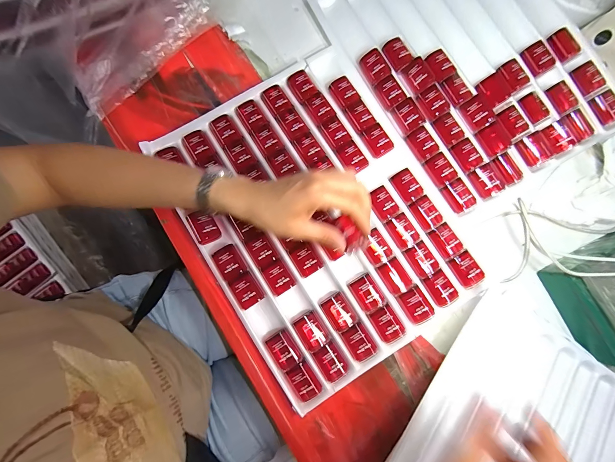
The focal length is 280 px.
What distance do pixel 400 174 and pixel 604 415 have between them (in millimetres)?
359

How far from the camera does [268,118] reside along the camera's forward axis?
1.243ft

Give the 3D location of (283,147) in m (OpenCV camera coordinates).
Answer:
(-0.032, -0.110, 0.371)

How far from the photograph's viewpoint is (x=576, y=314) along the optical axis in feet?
1.180

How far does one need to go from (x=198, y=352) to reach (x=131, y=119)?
35.5cm

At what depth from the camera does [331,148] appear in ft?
1.248

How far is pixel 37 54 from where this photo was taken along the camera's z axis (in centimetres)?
36.5

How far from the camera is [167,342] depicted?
1.217ft

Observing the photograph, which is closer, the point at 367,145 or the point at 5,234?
the point at 367,145

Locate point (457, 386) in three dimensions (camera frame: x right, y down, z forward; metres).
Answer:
(0.158, 0.164, 0.296)

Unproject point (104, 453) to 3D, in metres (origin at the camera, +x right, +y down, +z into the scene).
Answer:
(-0.159, 0.174, 0.219)

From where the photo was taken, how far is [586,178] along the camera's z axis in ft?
1.319

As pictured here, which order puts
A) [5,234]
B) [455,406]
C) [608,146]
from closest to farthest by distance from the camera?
[455,406] < [608,146] < [5,234]

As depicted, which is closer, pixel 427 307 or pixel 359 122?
pixel 427 307

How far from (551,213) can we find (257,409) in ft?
1.610

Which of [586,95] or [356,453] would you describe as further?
[586,95]

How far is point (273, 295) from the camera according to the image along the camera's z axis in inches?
14.01

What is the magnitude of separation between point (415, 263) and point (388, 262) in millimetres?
36

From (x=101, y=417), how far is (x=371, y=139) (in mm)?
409

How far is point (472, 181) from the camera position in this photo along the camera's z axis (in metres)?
0.382

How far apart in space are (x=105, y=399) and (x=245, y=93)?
379 mm

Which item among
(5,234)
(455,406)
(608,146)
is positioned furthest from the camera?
(5,234)

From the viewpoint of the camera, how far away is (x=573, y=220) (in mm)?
382
